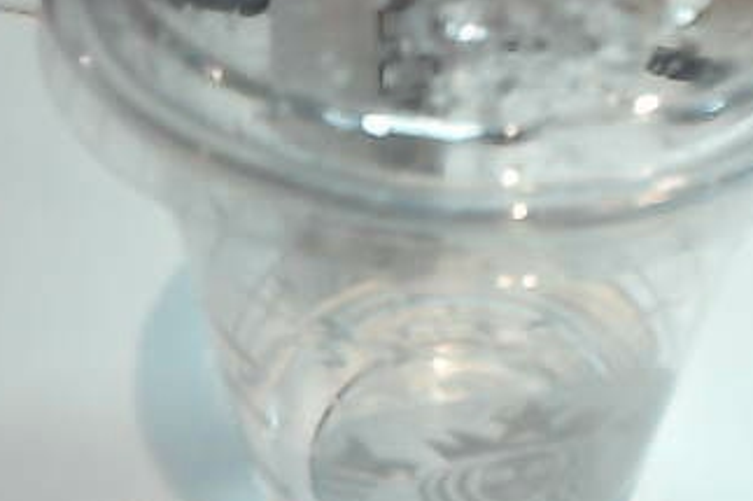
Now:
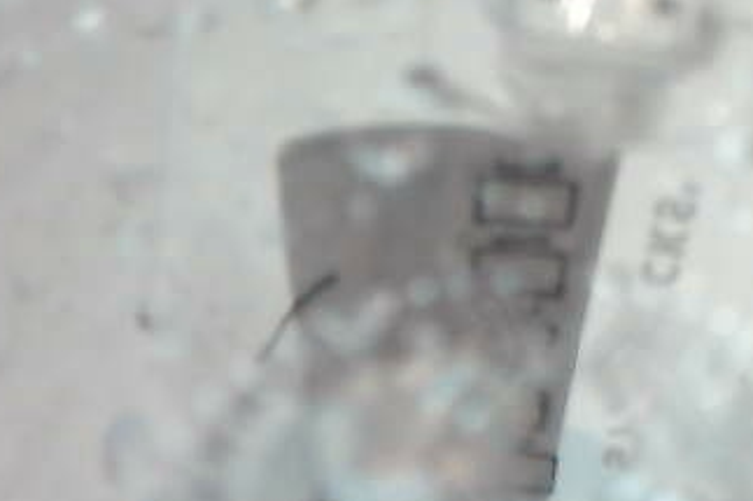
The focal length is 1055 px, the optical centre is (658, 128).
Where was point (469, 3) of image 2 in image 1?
out of view
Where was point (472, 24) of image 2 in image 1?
out of view
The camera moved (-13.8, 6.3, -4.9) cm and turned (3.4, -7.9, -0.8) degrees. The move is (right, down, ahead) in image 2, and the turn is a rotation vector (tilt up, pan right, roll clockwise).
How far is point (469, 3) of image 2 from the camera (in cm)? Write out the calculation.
In image 1: out of view, so can't triangulate
Depth ≈ 30.5 cm
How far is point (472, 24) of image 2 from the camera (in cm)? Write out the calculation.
In image 1: out of view, so can't triangulate
Depth ≈ 29.6 cm
